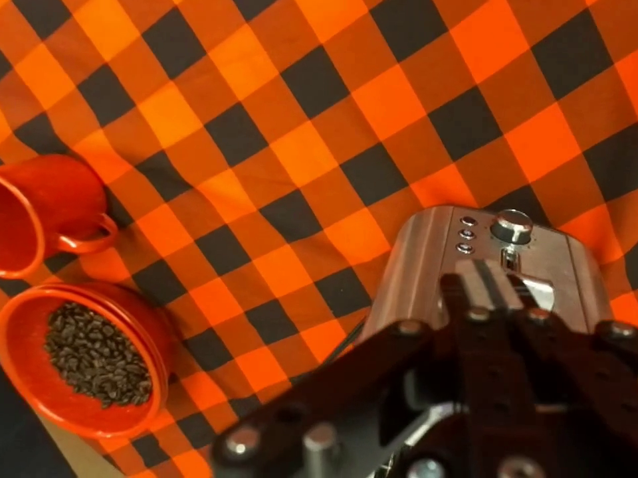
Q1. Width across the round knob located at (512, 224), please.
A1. 2.5 centimetres

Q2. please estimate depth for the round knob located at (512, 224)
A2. 32.4 centimetres

